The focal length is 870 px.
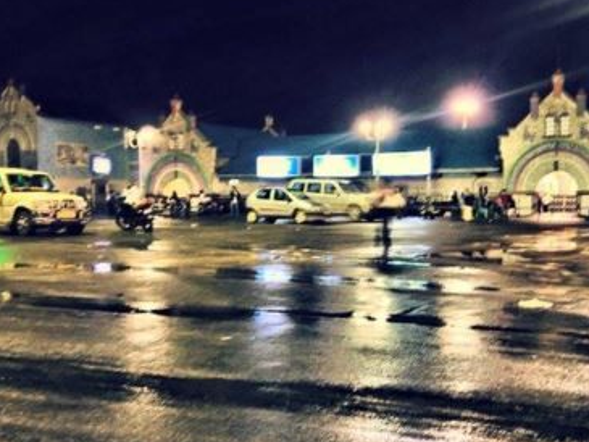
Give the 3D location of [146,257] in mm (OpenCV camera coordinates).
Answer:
(-3177, 782, 19027)

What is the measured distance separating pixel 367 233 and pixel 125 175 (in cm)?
4728

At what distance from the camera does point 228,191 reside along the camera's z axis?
214 feet

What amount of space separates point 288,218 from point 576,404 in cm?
3408

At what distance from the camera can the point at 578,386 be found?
6530mm

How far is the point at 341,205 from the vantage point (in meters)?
38.6

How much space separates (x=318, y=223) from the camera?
37400mm

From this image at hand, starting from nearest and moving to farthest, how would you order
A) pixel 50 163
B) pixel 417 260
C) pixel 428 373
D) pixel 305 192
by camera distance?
pixel 428 373, pixel 417 260, pixel 305 192, pixel 50 163

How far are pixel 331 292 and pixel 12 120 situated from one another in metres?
62.0

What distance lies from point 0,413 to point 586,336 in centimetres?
566

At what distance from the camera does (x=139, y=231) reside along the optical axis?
3028cm

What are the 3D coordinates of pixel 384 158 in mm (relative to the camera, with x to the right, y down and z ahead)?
(5962, -4096, 57262)

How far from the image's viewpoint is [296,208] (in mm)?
37289

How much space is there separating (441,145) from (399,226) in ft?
78.4

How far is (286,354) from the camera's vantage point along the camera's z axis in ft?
26.1

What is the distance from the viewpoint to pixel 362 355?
7.83 meters

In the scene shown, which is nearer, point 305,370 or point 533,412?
point 533,412

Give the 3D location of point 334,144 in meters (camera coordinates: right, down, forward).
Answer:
(2.89, -5.46, 62.17)

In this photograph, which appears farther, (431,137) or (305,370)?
(431,137)

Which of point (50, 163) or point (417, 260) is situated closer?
point (417, 260)

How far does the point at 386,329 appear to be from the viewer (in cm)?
924

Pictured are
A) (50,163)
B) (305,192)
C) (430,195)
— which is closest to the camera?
(305,192)

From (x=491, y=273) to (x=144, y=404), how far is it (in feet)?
33.1
